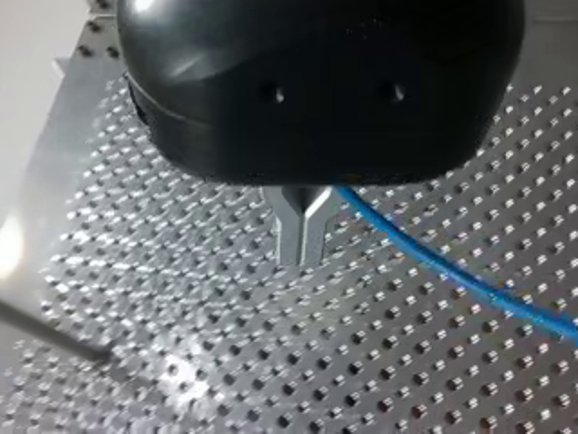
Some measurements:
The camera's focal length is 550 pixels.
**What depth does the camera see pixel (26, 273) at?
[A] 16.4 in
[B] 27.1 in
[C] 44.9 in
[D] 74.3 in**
A

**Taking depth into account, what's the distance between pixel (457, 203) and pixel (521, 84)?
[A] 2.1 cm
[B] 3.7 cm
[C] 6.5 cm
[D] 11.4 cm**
D

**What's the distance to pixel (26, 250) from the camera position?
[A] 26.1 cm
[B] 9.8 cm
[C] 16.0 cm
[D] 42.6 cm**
D

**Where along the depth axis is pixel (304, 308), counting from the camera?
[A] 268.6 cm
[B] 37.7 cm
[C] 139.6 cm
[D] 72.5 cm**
B

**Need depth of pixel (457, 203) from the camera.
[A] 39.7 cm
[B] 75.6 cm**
A

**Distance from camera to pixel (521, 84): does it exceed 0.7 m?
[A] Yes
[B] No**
B

